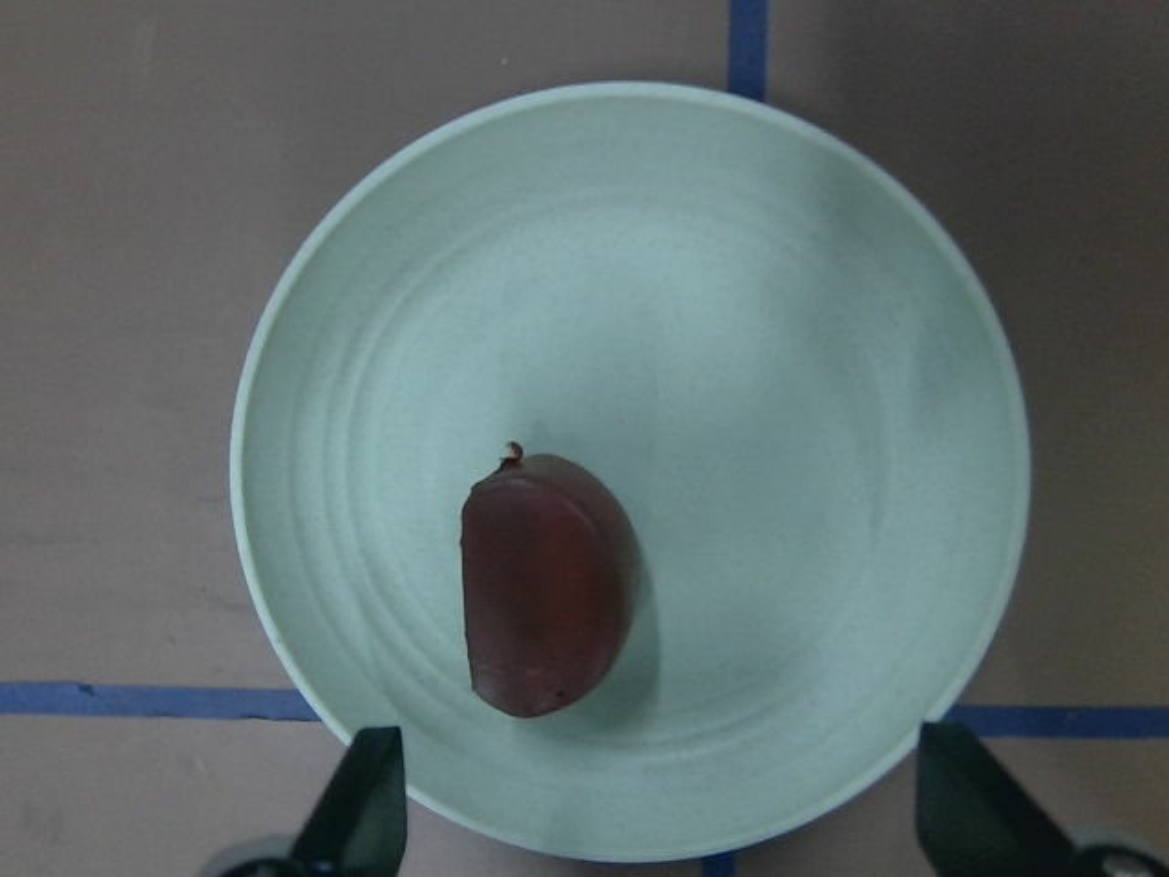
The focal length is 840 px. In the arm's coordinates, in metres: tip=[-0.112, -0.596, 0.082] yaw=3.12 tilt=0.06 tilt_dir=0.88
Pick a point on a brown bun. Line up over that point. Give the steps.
Brown bun: pixel (545, 585)
Going straight down, the gripper lands at: (644, 601)
Offset right in the image ≈ -0.024 m
Offset up in the image ≈ 0.018 m
Image right, in the arm's axes = (cos(yaw), sin(yaw)) = (cos(3.12), sin(3.12)) = (-1.000, 0.022)
Image up, in the arm's axes = (-sin(yaw), cos(yaw)) = (-0.022, -1.000)
Move = offset right · image right + offset up · image up = -0.024 · (-1.000, 0.022) + 0.018 · (-0.022, -1.000) = (0.024, -0.019) m
New position = tip + move = (-0.112, -0.596) + (0.024, -0.019) = (-0.088, -0.615) m
Distance to move = √(0.024² + (-0.019)²) = 0.031 m
Already lined up (within 0.02 m)? 0.031 ≥ 0.02, so no
